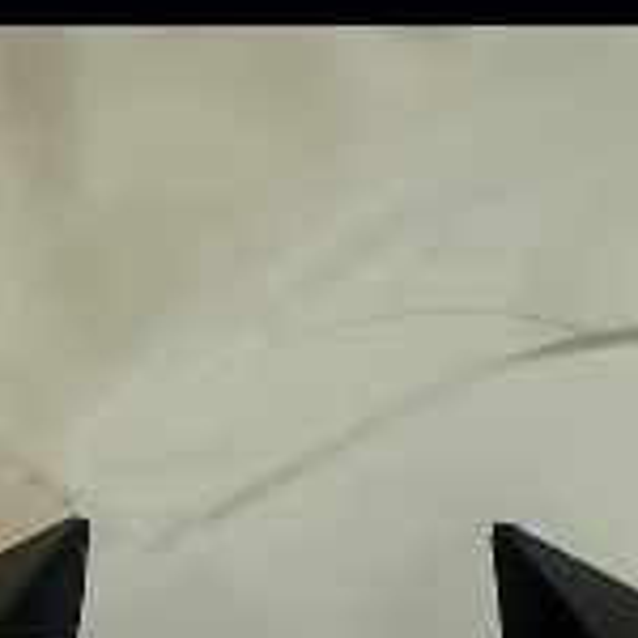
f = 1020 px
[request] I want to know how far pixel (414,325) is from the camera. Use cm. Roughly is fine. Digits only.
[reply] 28
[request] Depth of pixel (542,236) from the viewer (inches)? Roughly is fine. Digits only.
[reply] 12
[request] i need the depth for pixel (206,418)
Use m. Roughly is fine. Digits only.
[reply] 0.25
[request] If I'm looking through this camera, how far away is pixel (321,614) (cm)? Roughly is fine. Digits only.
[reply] 30
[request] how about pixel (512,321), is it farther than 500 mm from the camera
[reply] No
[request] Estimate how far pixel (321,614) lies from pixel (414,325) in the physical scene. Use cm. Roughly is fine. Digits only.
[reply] 9
